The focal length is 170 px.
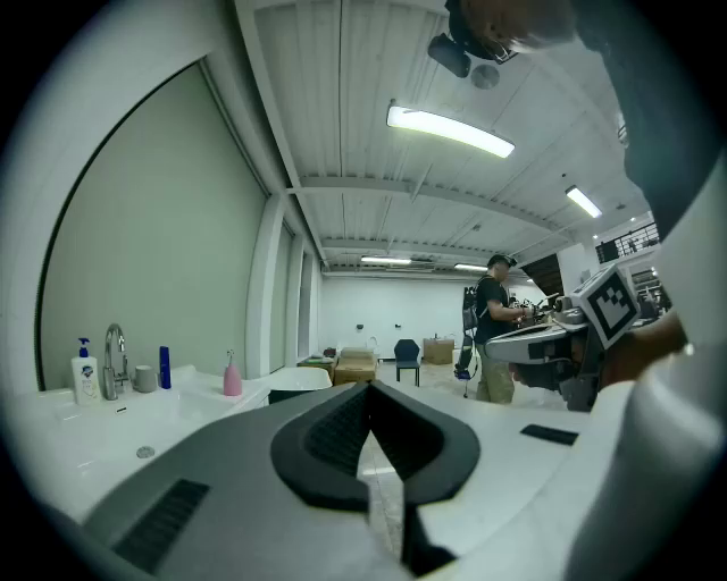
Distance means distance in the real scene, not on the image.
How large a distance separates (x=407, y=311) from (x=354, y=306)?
4.803 ft

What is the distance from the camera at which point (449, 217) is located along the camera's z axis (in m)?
2.719

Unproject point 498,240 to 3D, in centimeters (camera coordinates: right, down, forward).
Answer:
(302.0, -121.4, 327.4)

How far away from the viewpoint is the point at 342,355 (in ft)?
8.771

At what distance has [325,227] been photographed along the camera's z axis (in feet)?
10.311

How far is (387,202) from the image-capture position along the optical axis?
242.1cm

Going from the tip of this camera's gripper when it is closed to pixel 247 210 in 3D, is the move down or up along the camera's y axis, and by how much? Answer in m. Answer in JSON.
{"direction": "up", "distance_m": 0.860}

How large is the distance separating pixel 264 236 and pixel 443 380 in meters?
3.715

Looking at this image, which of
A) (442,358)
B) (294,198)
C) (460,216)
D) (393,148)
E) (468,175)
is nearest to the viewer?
(393,148)

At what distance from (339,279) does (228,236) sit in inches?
143.04

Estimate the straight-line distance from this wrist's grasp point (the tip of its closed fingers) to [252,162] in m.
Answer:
2.078

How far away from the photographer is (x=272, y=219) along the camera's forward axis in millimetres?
1696

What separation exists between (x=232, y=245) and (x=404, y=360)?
291.4 cm

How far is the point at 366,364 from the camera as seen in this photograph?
2.410 m

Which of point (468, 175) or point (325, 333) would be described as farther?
point (325, 333)

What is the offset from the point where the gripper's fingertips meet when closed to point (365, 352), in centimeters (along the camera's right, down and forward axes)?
(-2.3, 93.7, 264.5)

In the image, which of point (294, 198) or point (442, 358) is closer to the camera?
point (294, 198)

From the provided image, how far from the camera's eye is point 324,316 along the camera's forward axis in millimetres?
4564

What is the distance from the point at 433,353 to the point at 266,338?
13.380 ft

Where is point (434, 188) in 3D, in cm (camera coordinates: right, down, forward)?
(92.2, -140.7, 202.0)

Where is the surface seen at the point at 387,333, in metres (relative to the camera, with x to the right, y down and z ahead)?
(0.596, 1.104, 4.597)

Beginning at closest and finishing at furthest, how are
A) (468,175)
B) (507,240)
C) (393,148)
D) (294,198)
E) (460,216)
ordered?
(393,148) < (468,175) < (294,198) < (460,216) < (507,240)

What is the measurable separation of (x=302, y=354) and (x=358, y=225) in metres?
2.704

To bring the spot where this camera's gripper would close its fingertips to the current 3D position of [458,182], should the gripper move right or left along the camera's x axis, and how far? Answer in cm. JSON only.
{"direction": "right", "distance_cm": 123.0}

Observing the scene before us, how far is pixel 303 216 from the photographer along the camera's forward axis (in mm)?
2649

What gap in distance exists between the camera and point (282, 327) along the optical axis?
2289mm

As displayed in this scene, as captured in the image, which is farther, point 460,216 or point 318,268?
point 318,268
